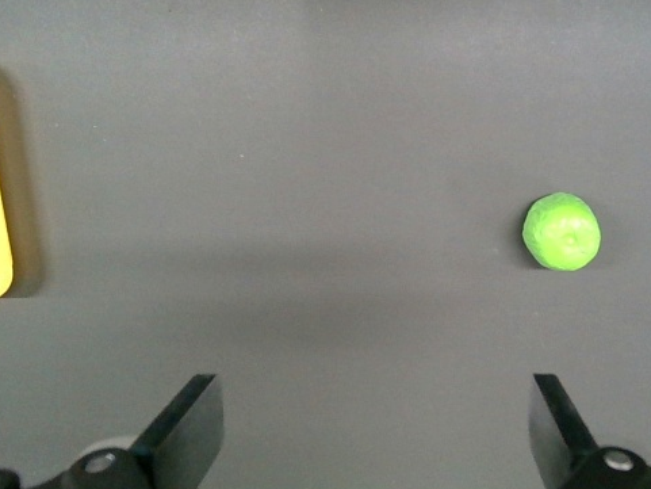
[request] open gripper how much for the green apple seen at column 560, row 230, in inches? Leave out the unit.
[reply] 2.8
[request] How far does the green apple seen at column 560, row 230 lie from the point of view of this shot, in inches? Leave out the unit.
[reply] 19.5
